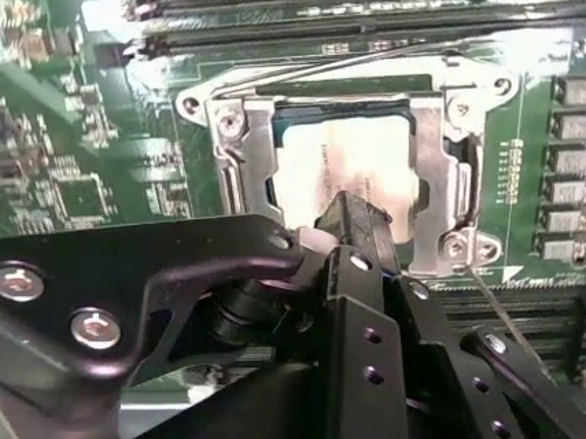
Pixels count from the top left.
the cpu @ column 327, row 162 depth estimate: 0.17 meters
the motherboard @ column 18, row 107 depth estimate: 0.18 meters
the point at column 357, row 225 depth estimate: 0.15 meters
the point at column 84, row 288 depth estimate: 0.07 meters
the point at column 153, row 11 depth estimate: 0.16 meters
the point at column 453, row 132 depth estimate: 0.17 meters
